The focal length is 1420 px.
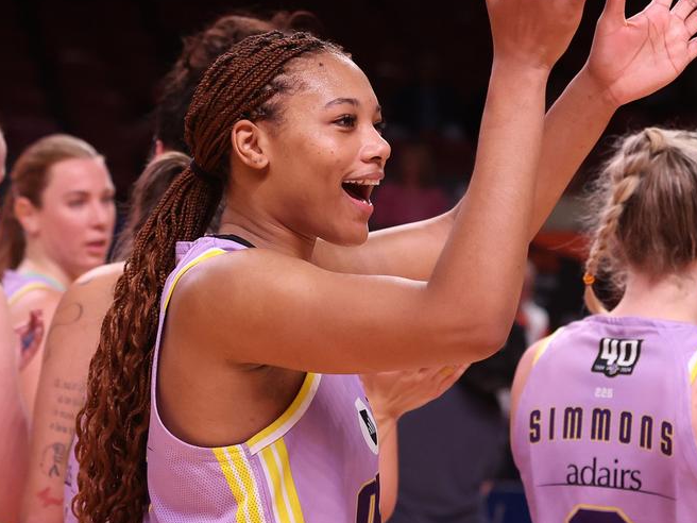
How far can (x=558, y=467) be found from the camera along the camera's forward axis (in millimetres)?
2721

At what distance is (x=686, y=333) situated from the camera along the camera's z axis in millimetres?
2654

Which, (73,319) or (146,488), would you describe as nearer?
(146,488)

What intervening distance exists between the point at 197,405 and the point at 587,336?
1085 mm

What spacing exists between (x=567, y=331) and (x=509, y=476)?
14.9 feet

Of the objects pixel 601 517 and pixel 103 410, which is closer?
pixel 103 410

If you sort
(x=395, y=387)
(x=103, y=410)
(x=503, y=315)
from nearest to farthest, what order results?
(x=503, y=315), (x=103, y=410), (x=395, y=387)

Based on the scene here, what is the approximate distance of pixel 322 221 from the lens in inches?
76.7

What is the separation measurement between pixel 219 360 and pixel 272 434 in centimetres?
13

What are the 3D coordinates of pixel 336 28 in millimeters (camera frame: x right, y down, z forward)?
(-114, -2149, 13117)

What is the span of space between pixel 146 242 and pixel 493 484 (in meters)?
4.70

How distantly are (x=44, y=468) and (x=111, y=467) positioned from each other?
864 mm

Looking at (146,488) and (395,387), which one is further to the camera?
(395,387)

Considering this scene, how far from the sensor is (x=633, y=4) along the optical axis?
13534 mm

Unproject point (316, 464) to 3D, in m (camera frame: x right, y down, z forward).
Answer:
(-0.04, 0.28, 1.95)

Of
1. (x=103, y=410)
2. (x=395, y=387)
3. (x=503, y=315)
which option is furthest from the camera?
(x=395, y=387)

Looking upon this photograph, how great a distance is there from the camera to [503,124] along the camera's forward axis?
1788 millimetres

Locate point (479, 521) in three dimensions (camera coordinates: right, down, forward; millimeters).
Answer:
(432, 856, 4706)

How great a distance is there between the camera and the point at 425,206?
9.53 meters

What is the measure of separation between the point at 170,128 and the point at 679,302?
111 centimetres

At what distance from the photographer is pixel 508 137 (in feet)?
5.82

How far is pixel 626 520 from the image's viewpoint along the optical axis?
8.65ft

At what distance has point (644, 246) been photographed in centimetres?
276
